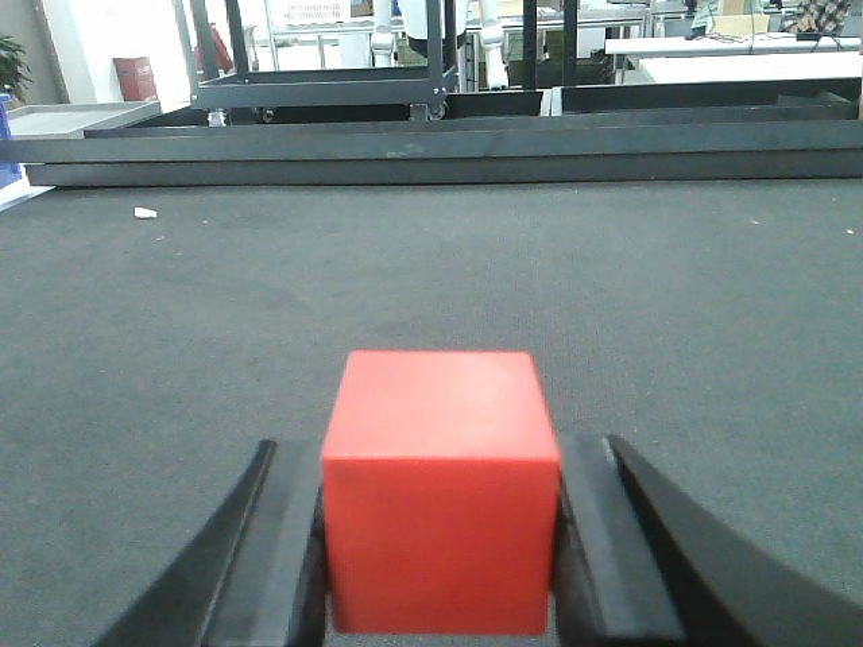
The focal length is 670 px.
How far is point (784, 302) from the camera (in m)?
0.595
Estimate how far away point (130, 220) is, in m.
0.930
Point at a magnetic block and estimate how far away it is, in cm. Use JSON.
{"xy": [442, 502], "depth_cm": 9.3}
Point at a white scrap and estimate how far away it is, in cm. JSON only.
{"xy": [144, 212], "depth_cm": 94.2}
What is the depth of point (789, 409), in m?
0.458
